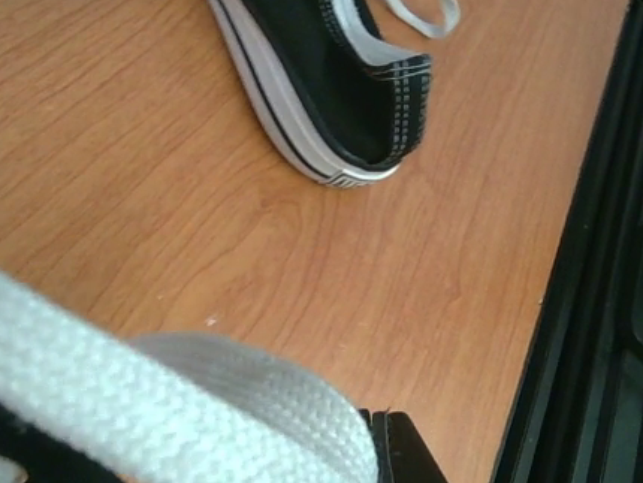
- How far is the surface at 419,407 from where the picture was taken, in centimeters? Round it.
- Somewhere near 23 centimeters.
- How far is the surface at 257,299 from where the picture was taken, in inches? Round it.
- About 9 inches from the camera.
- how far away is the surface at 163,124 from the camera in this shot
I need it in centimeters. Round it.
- It's 23 centimeters away.
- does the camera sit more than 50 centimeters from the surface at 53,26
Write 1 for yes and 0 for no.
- 0
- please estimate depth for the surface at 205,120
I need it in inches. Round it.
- It's about 9 inches away.
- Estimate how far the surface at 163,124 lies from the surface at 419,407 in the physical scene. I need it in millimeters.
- Estimated: 148 millimeters.
